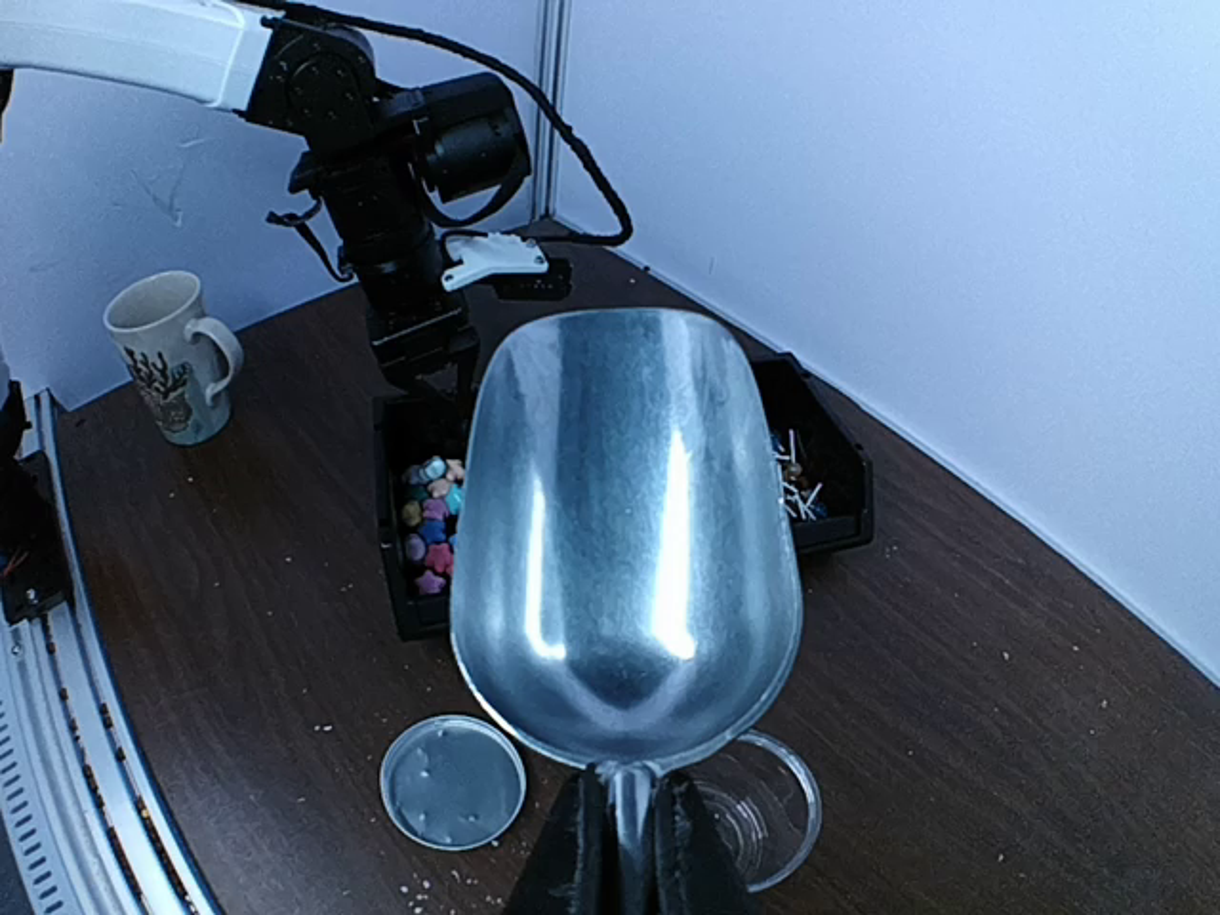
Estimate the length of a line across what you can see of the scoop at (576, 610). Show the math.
Actual size ~ 5.6 cm
Endpoints: (452, 610), (801, 610)
Size in the image = 801 - 452 = 349 px
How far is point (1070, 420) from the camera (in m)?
0.50
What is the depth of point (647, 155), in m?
0.75
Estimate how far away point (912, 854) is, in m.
0.34
